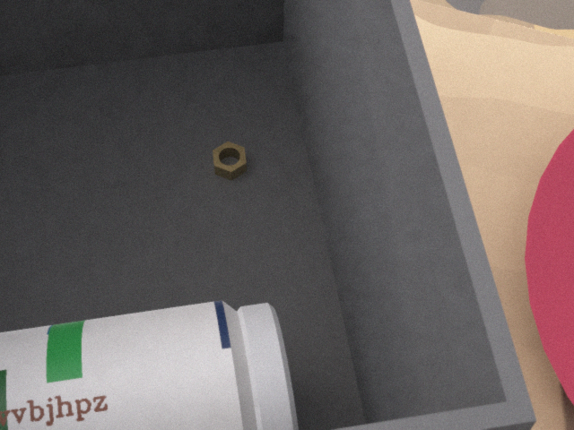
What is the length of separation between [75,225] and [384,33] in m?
0.243

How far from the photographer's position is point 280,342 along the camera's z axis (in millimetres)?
386

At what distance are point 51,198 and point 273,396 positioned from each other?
193mm

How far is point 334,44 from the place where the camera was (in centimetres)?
40.1

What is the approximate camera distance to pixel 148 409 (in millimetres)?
368

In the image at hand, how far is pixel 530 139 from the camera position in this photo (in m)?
0.540

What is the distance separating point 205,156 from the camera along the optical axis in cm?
52.8

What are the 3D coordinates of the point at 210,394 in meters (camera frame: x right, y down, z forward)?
(-0.027, 0.064, 0.371)

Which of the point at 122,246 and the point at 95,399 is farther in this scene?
the point at 122,246

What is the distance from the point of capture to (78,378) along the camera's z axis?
1.222ft

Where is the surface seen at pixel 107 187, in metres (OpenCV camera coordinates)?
(-0.090, -0.014, 0.517)

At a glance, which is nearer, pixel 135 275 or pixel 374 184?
pixel 374 184

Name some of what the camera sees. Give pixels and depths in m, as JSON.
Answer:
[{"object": "nut", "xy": [227, 152], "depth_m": 0.524}]

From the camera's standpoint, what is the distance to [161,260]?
0.497 meters

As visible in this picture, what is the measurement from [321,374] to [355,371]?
0.016 metres

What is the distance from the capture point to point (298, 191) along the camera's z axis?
0.518 meters

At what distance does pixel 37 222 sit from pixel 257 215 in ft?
0.354

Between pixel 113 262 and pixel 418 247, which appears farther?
pixel 113 262
